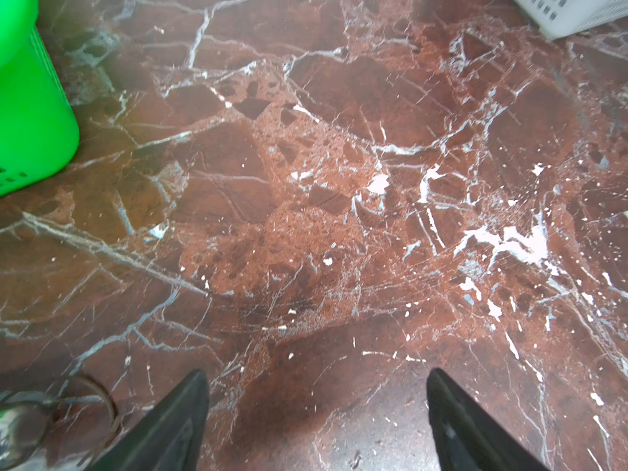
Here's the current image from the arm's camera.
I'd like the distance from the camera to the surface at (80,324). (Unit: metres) I'd say 0.167m.
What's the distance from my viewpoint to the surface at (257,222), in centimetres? It's about 20.1cm away.
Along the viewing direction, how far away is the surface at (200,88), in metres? Roughly 0.241m.
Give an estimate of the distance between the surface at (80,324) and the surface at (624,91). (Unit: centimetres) Straight line: 55.9cm.
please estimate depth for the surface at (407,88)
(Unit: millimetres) 265mm.
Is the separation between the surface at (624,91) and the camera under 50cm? Yes
